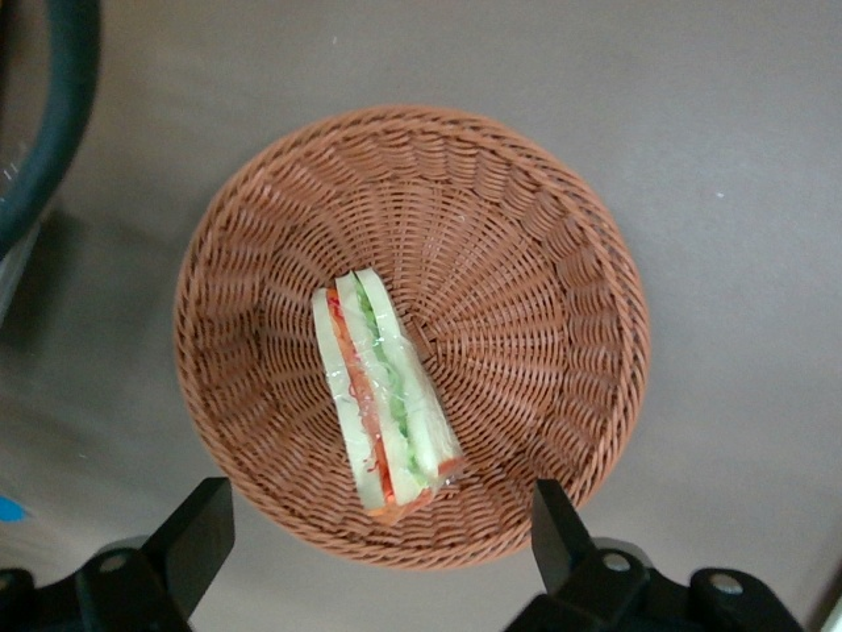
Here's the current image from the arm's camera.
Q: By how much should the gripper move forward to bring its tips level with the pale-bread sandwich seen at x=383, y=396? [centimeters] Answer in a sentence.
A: The remaining forward travel before the fingers are even with the pale-bread sandwich seen at x=383, y=396 is 11 centimeters.
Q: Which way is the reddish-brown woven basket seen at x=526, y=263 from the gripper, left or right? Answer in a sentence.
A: To line up with the reddish-brown woven basket seen at x=526, y=263, the gripper must shift right.
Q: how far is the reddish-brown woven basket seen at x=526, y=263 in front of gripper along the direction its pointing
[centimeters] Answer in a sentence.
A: The axial distance from the jaws to the reddish-brown woven basket seen at x=526, y=263 is 18 centimeters.
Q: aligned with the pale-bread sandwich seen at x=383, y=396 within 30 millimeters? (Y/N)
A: Y
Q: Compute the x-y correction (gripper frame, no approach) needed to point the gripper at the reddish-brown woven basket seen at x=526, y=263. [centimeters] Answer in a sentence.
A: It's 8 centimeters right and 6 centimeters up in the gripper's frame.
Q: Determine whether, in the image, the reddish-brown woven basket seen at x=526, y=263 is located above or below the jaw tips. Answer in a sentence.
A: In the image, the reddish-brown woven basket seen at x=526, y=263 is above the jaw tips.
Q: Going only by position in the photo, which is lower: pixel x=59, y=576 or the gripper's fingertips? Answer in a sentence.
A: In the photo, pixel x=59, y=576 appears lower than the gripper's fingertips.
